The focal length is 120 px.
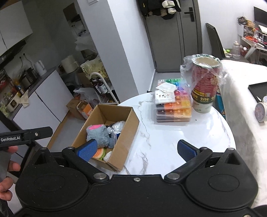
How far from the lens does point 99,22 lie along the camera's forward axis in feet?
2.472

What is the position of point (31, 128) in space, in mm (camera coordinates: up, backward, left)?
(-224, -1141, 1331)

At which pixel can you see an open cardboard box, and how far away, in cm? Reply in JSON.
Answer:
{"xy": [123, 133], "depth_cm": 35.8}

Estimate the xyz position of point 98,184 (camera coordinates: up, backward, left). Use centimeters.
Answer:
(-3.5, -5.0, 1.8)

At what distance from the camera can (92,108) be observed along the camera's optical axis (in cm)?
154.7

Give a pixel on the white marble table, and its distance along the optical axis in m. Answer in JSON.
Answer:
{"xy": [163, 133], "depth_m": 0.426}

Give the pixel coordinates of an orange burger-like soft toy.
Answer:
(99, 152)

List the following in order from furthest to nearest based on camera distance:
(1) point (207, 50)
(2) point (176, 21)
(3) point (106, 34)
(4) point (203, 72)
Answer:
(1) point (207, 50)
(2) point (176, 21)
(3) point (106, 34)
(4) point (203, 72)

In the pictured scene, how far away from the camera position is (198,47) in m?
1.480

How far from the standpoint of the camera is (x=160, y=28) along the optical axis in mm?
1441

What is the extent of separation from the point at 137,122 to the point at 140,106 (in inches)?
4.71

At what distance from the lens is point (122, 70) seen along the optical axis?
1.064 m

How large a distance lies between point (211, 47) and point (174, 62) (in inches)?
25.20

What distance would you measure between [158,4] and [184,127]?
1378mm

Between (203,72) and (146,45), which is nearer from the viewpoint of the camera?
(203,72)

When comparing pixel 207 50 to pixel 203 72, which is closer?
pixel 203 72

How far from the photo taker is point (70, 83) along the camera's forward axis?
1.792 m

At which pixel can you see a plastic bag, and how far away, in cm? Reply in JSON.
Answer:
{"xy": [187, 70], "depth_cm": 36.5}

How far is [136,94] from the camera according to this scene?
49.29 inches

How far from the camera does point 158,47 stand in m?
1.688

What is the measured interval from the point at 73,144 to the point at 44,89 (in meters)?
1.468
